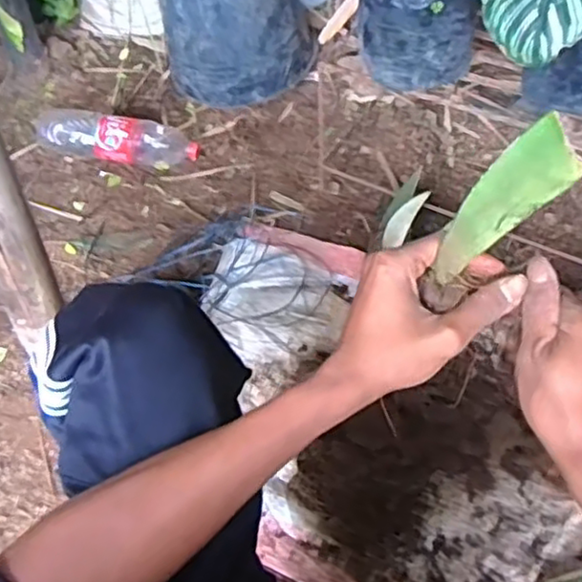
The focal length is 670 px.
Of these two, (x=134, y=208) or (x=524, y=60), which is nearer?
(x=524, y=60)

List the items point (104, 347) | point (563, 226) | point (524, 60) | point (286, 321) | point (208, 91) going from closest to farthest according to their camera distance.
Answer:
point (104, 347) → point (524, 60) → point (286, 321) → point (563, 226) → point (208, 91)

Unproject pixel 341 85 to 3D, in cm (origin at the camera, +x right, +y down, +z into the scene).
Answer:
(10.4, -42.9, 141.7)

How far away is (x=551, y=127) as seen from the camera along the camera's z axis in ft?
1.118

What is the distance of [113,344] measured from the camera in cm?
46.0

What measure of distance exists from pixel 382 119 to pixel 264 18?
30.0 centimetres

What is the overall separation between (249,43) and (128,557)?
1127mm

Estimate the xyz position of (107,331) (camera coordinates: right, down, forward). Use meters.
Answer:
(-0.130, 0.028, 0.468)

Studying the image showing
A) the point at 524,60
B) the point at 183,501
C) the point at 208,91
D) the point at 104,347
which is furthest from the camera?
the point at 208,91

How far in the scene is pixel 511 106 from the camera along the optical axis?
130.7 centimetres

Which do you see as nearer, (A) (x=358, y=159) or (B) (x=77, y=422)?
(B) (x=77, y=422)

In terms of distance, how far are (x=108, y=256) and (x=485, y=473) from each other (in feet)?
2.298

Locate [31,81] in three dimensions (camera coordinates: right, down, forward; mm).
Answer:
(-612, -493, 1541)

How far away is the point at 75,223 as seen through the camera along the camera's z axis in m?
1.227

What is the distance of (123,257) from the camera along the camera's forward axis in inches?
45.90

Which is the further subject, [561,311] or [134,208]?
[134,208]

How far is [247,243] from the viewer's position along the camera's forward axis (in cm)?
110.2

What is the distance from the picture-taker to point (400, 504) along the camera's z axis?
84.9 cm

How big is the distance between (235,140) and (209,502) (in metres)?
1.040

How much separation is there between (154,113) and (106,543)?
1.242m

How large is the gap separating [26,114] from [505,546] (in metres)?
1.291

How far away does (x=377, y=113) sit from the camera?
1.343 meters

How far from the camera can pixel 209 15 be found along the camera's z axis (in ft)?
4.148
